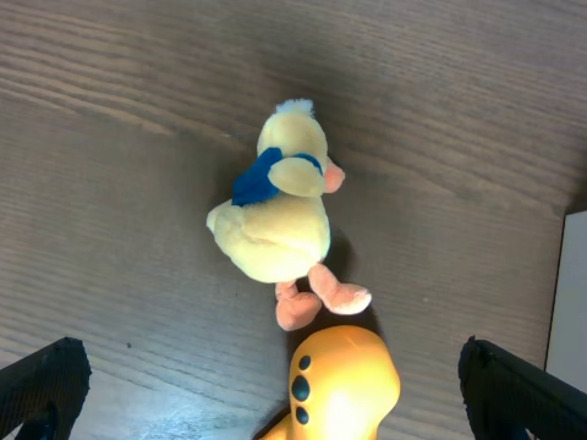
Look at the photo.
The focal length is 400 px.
1. Next: the duck @ column 273, row 214 or the spot at pixel column 537, row 286, which is closer to the camera?
A) the duck @ column 273, row 214
B) the spot at pixel column 537, row 286
A
2. what is distance of the spot at pixel column 539, row 91 to the camera
A) 0.343 metres
B) 0.181 metres
A
3. Depth estimate for the spot at pixel column 352, row 185, please.
A) 0.171 metres
B) 0.308 metres
B
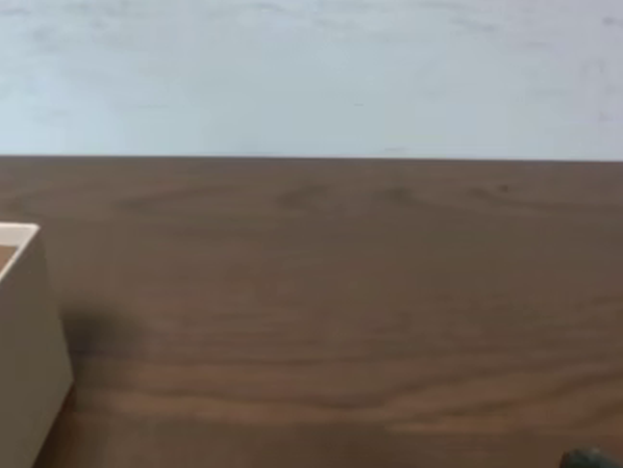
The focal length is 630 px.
4. Next: the spot at pixel column 233, row 237 or the spot at pixel column 116, row 293, which is closer to the camera?
A) the spot at pixel column 116, row 293
B) the spot at pixel column 233, row 237
A
5. what is distance of the spot at pixel column 70, row 203 to the camera
A) 1.422 metres
B) 0.314 metres
C) 0.860 metres
D) 0.519 metres
D
6. Depth estimate for the spot at pixel column 112, row 170, please.
A) 0.578 metres
B) 0.333 metres
A
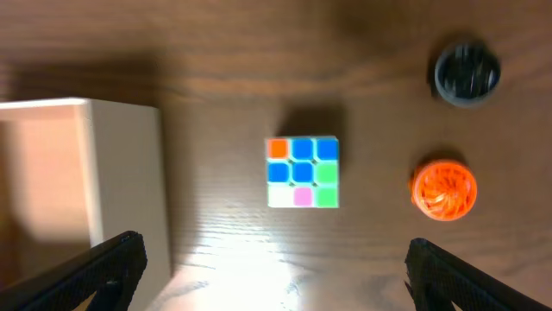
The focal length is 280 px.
7. Next: the spot at pixel column 296, row 156 or the spot at pixel column 404, row 296, which is closer to the camera?
A) the spot at pixel column 296, row 156
B) the spot at pixel column 404, row 296
A
8. what is distance of the colourful puzzle cube @ column 303, row 171 to the camera
A) 0.888 metres
B) 0.222 metres
C) 0.559 metres
D) 0.352 metres
B
9. Depth estimate for the black round cap @ column 467, row 72, please.
A) 0.136 metres
B) 0.045 metres
C) 0.236 metres
D) 0.078 metres
C
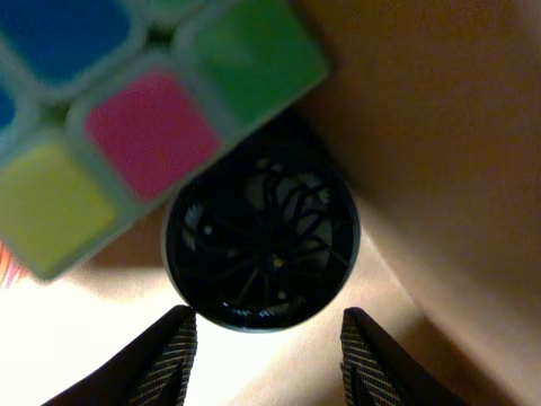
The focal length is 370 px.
10. Next: the spot at pixel column 448, row 351 or the spot at pixel column 185, row 310, which is closer to the camera?
A) the spot at pixel column 185, row 310
B) the spot at pixel column 448, row 351
A
11. what is distance of the spot at pixel column 324, row 342 to the camera
A) 0.075 metres
B) 0.228 metres
C) 0.043 metres
D) 0.131 metres
D
12. Depth estimate for the spot at pixel column 364, row 341, please.
A) 0.263 metres
B) 0.078 metres
C) 0.143 metres
B
